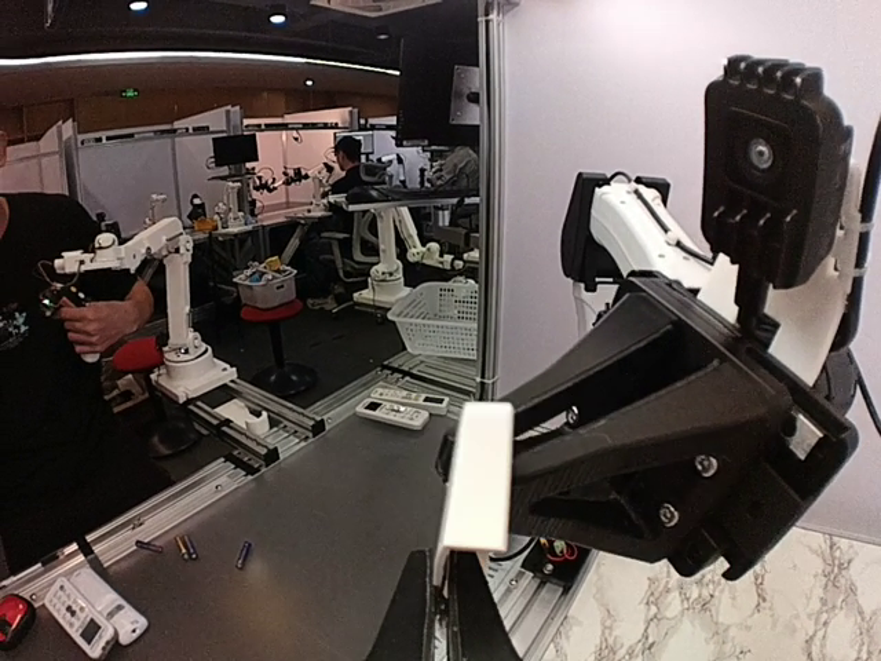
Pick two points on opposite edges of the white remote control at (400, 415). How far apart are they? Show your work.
Physical span ~ 13.1 cm
Edge pixels: (359, 405), (428, 422)
Apparent span = sqrt((428 - 359)**2 + (422 - 405)**2) = 71 px
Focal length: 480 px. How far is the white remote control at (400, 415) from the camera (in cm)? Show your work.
Distance from the camera = focal length * physical span / apparent span = 480 * 13.1 / 71 = 88.6 cm
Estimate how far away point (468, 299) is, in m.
1.20
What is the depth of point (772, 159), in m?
0.08
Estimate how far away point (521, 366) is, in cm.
80.1
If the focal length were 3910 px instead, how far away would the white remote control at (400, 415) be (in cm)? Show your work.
Distance from the camera = focal length * physical span / apparent span = 3910 * 13.1 / 71 = 721.4 cm
